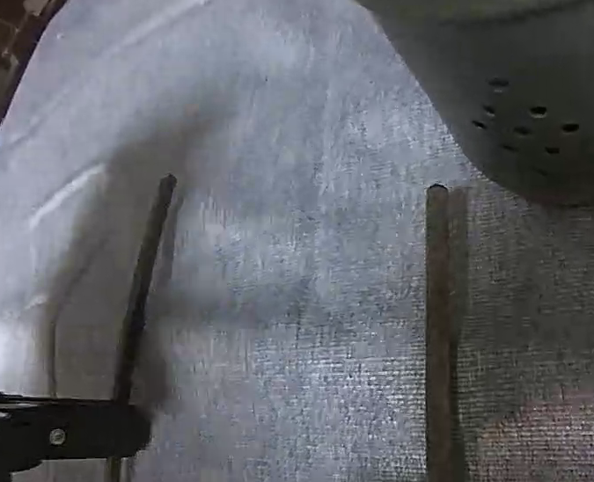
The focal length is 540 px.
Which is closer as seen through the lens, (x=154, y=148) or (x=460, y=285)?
(x=460, y=285)

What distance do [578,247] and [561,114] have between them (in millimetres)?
35

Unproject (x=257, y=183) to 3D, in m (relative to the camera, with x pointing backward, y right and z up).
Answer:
(-0.184, -0.014, 0.020)

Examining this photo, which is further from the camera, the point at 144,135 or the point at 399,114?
the point at 144,135

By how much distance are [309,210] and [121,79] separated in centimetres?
20.9

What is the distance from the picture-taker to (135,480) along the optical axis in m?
0.170

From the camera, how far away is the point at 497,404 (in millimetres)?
106

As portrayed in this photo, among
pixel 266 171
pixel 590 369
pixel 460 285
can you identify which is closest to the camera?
pixel 590 369

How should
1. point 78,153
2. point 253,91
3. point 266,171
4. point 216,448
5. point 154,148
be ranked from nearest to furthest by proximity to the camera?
1. point 216,448
2. point 266,171
3. point 253,91
4. point 154,148
5. point 78,153

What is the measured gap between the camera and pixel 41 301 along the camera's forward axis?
0.265 metres

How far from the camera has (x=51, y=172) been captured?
0.327 meters

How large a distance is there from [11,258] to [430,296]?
0.297 m

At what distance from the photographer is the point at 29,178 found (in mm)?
357

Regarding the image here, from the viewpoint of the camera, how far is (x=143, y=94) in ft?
0.915

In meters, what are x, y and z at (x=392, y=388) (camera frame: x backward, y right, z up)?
(-0.123, 0.022, -0.035)

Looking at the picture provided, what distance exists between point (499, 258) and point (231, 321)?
0.273 ft

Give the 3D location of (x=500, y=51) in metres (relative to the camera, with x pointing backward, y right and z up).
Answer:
(-0.082, 0.031, 0.033)

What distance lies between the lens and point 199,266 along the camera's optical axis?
186 millimetres

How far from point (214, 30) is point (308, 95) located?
0.339ft

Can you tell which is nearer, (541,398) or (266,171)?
(541,398)

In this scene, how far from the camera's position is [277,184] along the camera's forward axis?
177 mm

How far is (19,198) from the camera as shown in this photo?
0.357m

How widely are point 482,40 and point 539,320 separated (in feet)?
0.203
